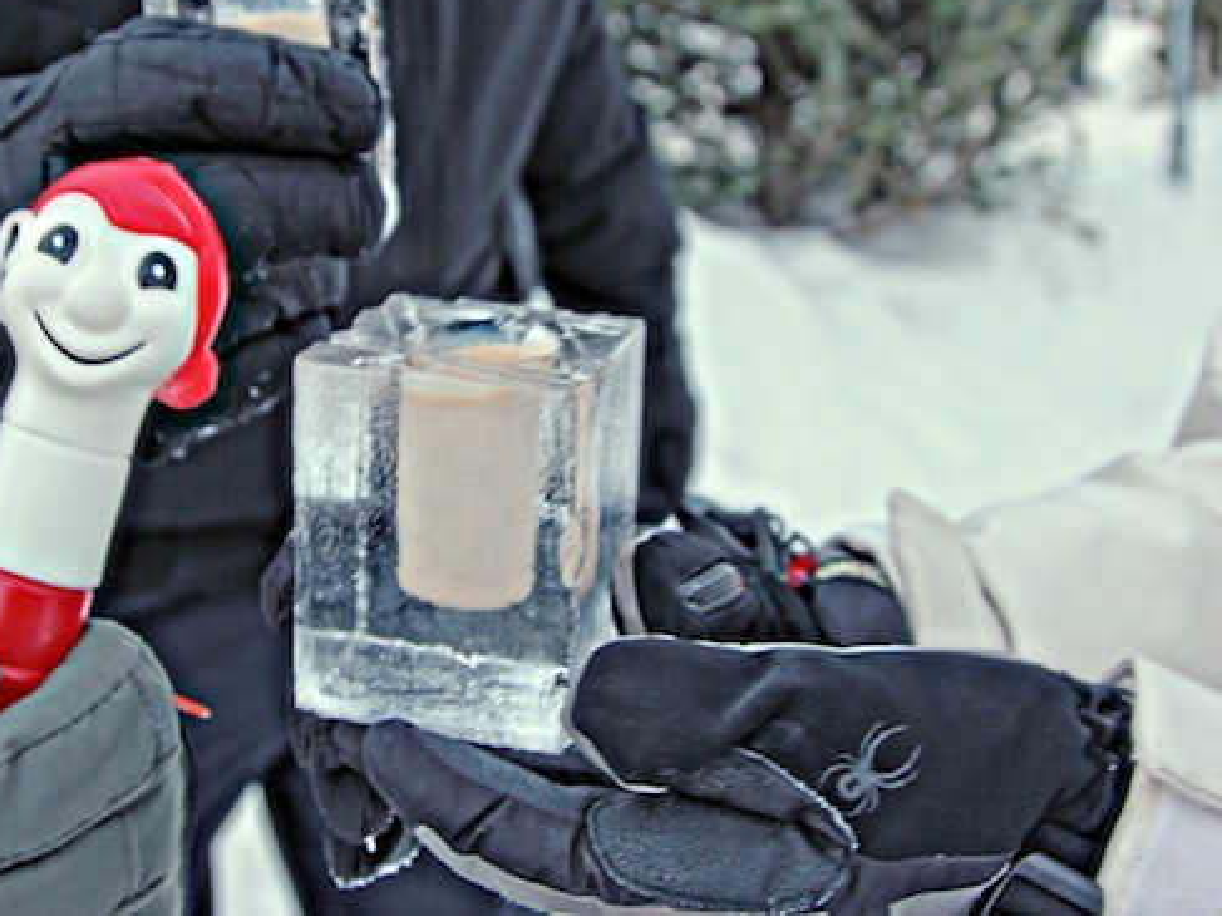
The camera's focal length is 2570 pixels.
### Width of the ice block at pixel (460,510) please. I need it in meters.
0.079

